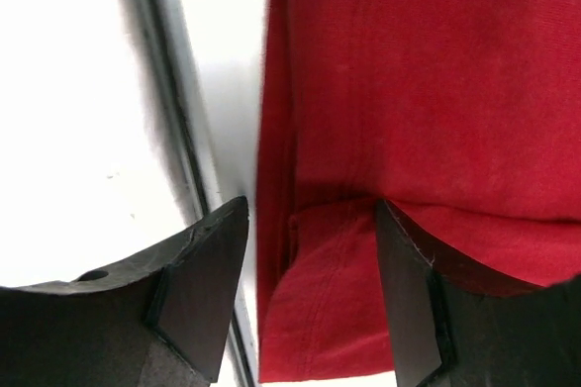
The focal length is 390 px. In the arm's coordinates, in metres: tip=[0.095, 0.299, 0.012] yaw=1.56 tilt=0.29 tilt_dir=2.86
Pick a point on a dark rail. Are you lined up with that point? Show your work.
Dark rail: pixel (168, 121)
Spot straight below the gripper: (310, 206)
Offset right in the image ≈ -0.045 m
Offset up in the image ≈ 0.039 m
Image right, in the arm's axes = (cos(yaw), sin(yaw)) = (cos(1.56), sin(1.56)) = (0.011, 1.000)
Image up, in the arm's axes = (-sin(yaw), cos(yaw)) = (-1.000, 0.011)
Move = offset right × image right + offset up × image up = -0.045 × (0.011, 1.000) + 0.039 × (-1.000, 0.011) = (-0.039, -0.045) m
Target = tip + move = (0.095, 0.299) + (-0.039, -0.045) = (0.056, 0.254) m
Distance to move = √((-0.039)² + (-0.045)²) = 0.060 m
Lined up (within 0.02 m)? 0.060 ≥ 0.02, so no
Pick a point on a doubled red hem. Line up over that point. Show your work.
Doubled red hem: pixel (337, 319)
Spot straight below the gripper: (310, 206)
Offset right in the image ≈ 0.011 m
Offset up in the image ≈ -0.063 m
Image right, in the arm's axes = (cos(yaw), sin(yaw)) = (cos(1.56), sin(1.56)) = (0.011, 1.000)
Image up, in the arm's axes = (-sin(yaw), cos(yaw)) = (-1.000, 0.011)
Move = offset right × image right + offset up × image up = 0.011 × (0.011, 1.000) + (-0.063) × (-1.000, 0.011) = (0.063, 0.010) m
Target = tip + move = (0.095, 0.299) + (0.063, 0.010) = (0.158, 0.309) m
Distance to move = √(0.063² + 0.010²) = 0.064 m
Lined up already (within 0.02 m)? 0.064 ≥ 0.02, so no
